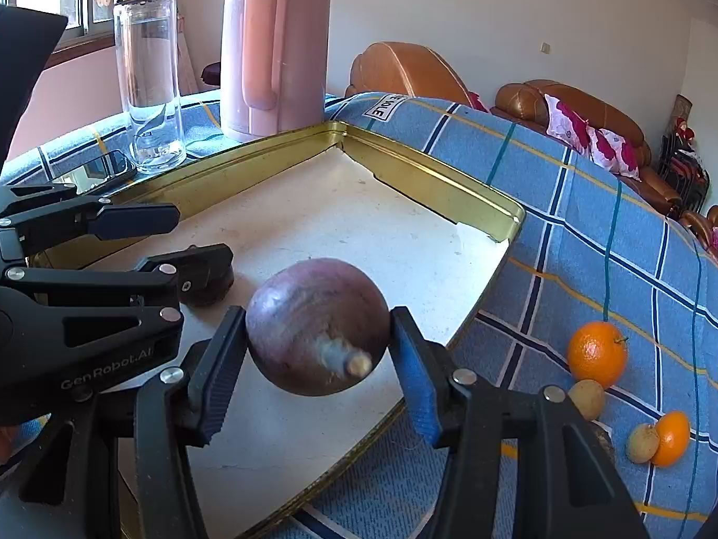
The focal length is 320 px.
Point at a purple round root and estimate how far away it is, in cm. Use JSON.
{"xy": [317, 333], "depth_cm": 8.9}
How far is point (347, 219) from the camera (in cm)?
24.5
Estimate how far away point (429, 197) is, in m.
0.260
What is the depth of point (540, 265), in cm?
22.3
